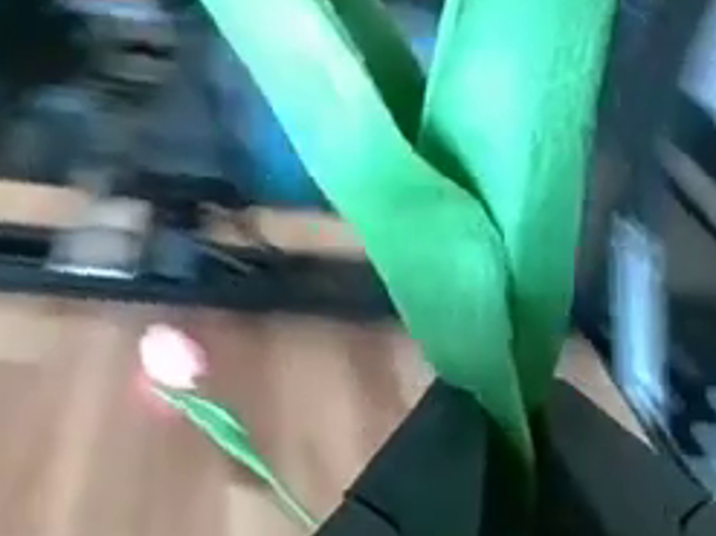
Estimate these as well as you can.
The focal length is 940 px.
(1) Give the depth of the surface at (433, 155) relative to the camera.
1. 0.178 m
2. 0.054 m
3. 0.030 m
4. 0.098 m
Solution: 4
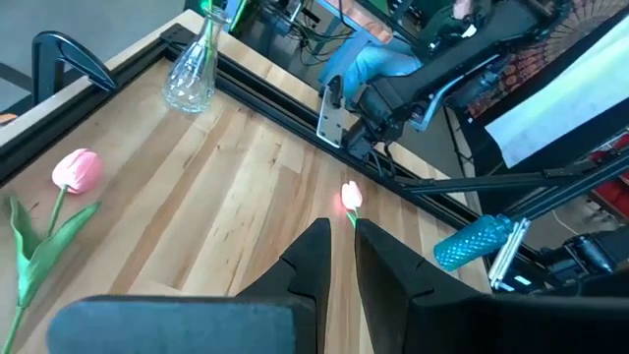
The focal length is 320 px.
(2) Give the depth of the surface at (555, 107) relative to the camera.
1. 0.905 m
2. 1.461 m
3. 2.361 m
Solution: 3
